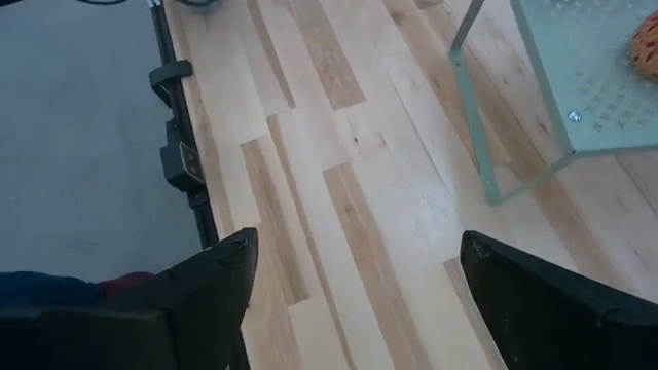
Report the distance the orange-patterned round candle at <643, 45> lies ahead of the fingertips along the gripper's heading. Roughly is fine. approx. 17cm
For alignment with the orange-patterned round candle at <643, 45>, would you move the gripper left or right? right
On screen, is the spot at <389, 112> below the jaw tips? no
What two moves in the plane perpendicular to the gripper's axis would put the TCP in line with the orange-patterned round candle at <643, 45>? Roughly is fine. 22cm to the right, 7cm up
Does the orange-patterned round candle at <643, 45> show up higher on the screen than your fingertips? yes
